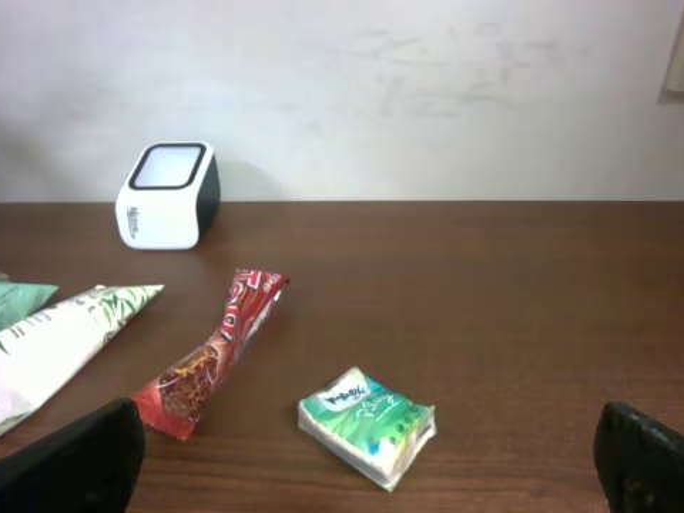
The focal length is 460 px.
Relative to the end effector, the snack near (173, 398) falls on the left.
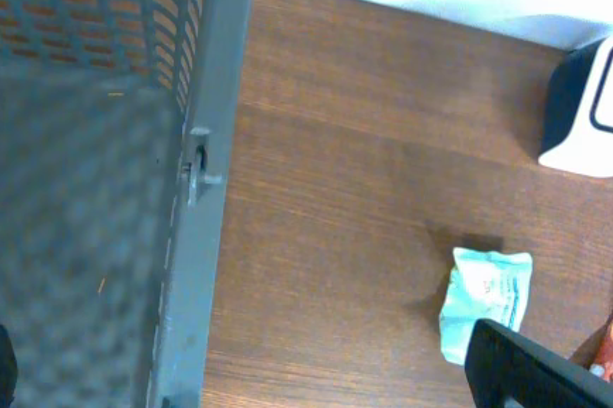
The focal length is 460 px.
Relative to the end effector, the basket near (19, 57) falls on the left.
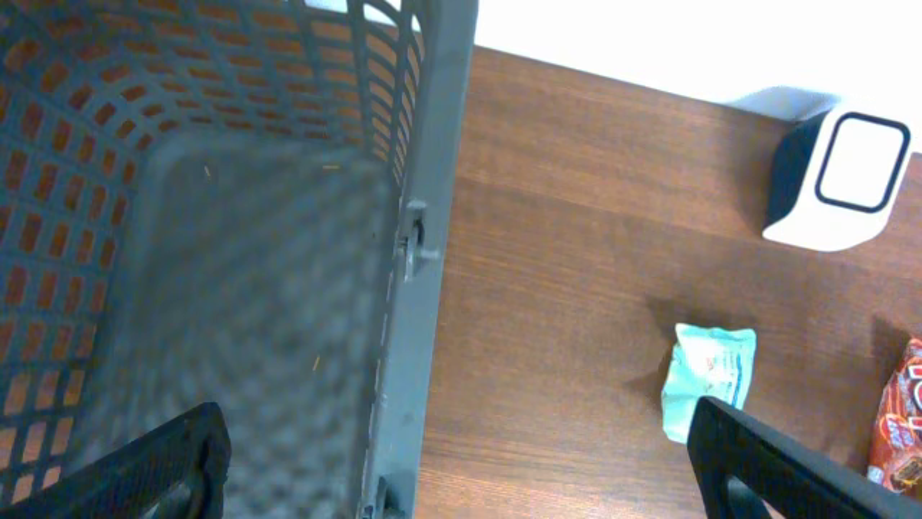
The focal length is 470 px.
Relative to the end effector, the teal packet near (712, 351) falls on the right.
